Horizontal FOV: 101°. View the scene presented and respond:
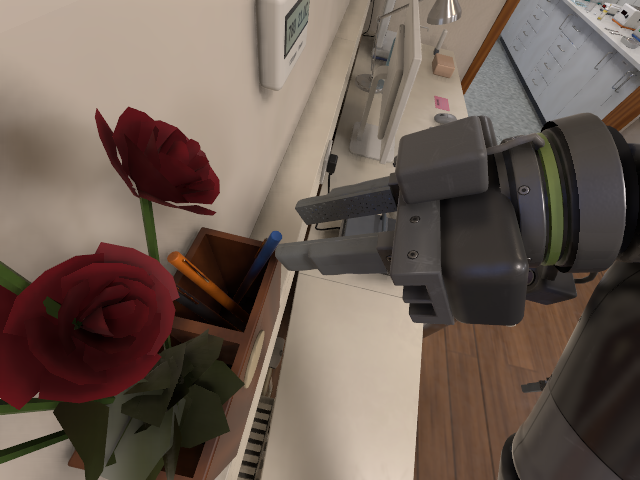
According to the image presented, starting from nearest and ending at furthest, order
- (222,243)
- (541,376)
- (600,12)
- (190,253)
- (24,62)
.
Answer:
1. (24,62)
2. (190,253)
3. (222,243)
4. (541,376)
5. (600,12)

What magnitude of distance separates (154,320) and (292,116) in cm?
54.3

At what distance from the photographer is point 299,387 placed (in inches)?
23.34

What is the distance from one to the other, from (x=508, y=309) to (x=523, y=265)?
26mm

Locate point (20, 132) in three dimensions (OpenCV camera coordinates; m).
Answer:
(-0.105, -0.038, 0.093)

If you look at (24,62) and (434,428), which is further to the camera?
(434,428)

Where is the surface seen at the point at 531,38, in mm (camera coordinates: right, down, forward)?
(3020, -2877, 3776)

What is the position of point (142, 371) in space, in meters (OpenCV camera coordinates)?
(-0.052, 0.038, 0.077)

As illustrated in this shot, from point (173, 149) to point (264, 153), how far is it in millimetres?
342

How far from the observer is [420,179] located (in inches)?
4.60

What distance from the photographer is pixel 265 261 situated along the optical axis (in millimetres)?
238

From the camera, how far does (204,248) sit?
24.2 centimetres

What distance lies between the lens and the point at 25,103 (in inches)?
3.64

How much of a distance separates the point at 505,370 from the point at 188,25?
2.025 meters

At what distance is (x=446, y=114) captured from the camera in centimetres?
127.5

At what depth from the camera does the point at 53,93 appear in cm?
10.0

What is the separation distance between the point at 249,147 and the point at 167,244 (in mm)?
179

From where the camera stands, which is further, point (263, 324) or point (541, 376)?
point (541, 376)

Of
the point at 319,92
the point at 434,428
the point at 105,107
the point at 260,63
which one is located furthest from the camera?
the point at 434,428

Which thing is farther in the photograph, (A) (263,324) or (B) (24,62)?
(A) (263,324)

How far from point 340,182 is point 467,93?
3537 millimetres

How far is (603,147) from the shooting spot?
9.3 centimetres

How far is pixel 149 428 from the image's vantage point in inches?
4.25
